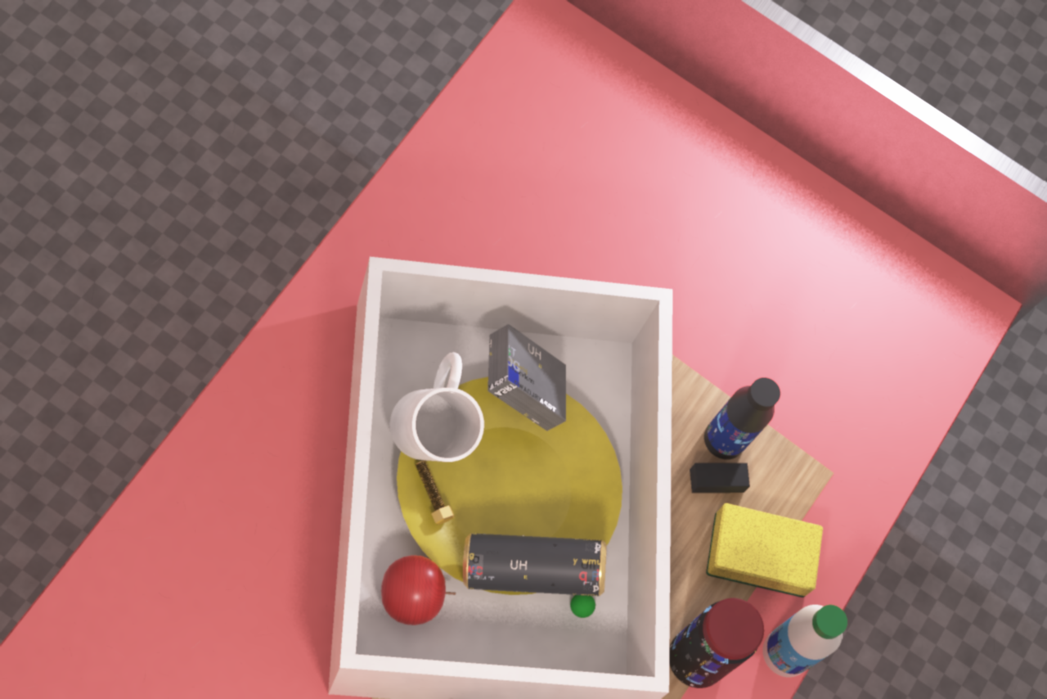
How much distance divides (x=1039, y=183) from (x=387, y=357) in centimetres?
68.3

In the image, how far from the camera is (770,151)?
6.969 feet

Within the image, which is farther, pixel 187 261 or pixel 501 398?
pixel 187 261

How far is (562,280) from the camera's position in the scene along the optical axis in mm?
1887

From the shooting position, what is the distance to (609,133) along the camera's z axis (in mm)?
2096

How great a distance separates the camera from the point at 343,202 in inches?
108.40

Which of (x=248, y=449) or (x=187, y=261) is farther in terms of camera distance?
(x=187, y=261)

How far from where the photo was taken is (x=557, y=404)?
74.60 inches

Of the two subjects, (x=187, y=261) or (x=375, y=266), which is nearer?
(x=375, y=266)

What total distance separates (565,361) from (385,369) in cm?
18.7

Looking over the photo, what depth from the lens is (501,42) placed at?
6.929ft

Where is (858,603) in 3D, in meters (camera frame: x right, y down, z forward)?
(0.464, 0.352, 2.674)

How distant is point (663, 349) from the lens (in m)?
1.88

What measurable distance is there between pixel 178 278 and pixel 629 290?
966 millimetres

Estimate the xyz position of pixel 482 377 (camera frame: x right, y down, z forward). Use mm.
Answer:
(-42, 29, 1961)

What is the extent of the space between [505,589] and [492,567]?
0.03 meters

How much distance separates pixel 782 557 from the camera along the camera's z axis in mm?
1915
